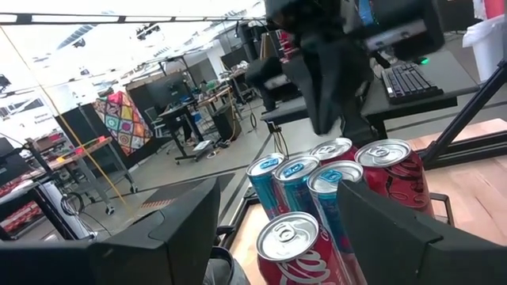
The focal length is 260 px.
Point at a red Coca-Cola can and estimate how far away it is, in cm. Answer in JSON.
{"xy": [298, 257], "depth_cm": 18.3}
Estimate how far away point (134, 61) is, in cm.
499.6
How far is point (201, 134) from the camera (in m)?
4.840
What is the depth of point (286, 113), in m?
1.109
